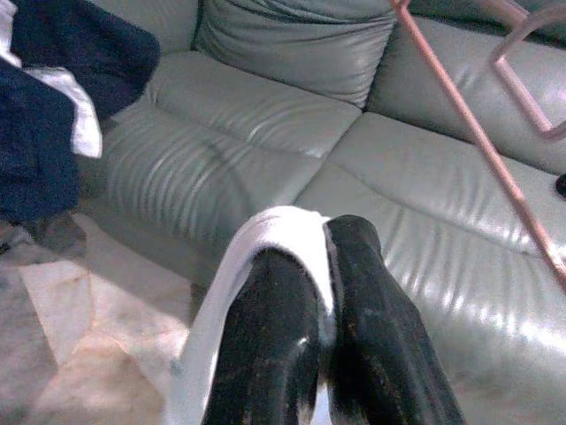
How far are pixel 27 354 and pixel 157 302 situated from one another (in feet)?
0.937

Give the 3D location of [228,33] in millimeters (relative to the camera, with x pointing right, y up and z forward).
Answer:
(-145, 449, 891)

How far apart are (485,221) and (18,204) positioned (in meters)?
0.692

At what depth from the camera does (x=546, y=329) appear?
47.2 centimetres

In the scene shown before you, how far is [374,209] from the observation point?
0.592 m

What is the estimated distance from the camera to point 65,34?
1.316 ft

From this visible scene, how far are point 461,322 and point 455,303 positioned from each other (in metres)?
0.026

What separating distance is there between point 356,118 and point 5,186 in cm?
69.7

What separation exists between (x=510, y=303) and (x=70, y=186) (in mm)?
597

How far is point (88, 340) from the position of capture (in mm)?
806

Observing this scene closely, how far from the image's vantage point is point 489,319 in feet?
1.563

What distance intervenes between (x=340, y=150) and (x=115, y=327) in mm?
650

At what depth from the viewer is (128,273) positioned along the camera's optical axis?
91.6 centimetres

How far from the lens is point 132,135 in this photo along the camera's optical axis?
2.087 ft

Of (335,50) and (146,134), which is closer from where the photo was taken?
(146,134)

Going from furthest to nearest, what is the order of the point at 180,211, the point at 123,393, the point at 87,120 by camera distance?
the point at 123,393, the point at 180,211, the point at 87,120

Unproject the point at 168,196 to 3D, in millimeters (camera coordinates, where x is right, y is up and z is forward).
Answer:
(-193, 26, 584)

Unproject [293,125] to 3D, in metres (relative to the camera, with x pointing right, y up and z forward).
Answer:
(0.015, 0.184, 0.759)

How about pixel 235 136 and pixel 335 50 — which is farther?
pixel 335 50

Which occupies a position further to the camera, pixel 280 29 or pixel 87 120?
pixel 280 29

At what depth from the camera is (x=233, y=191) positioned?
1.882 feet

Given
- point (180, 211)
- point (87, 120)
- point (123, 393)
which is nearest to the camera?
point (87, 120)

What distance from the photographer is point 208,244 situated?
0.583 m
